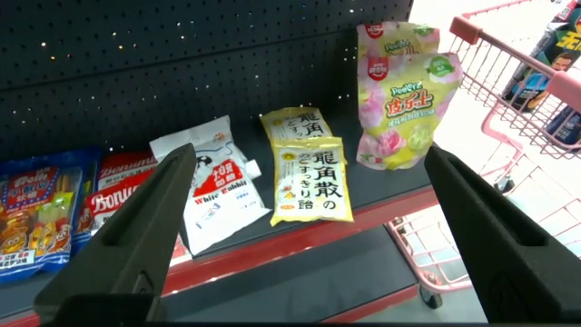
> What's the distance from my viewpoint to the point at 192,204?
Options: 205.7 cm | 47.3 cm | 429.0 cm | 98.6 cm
47.3 cm
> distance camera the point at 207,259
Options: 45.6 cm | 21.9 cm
45.6 cm
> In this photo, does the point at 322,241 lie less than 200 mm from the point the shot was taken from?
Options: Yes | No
No
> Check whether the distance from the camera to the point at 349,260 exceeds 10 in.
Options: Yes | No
Yes
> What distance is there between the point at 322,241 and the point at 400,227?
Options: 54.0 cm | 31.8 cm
54.0 cm
